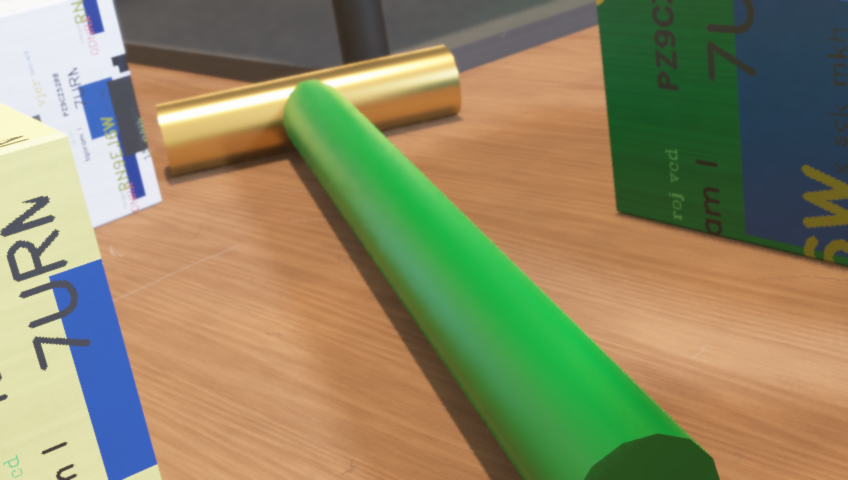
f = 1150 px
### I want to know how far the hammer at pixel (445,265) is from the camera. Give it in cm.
24.1 cm

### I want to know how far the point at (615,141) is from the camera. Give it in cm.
31.2 cm

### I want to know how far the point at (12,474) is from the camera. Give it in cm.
18.3 cm

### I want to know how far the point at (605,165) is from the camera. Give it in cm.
36.1 cm

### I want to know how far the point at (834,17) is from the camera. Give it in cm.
24.7 cm

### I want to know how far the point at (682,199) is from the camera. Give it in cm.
30.0 cm

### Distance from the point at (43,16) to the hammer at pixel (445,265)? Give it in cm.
18.3 cm

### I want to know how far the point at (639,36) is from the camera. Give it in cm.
29.3 cm

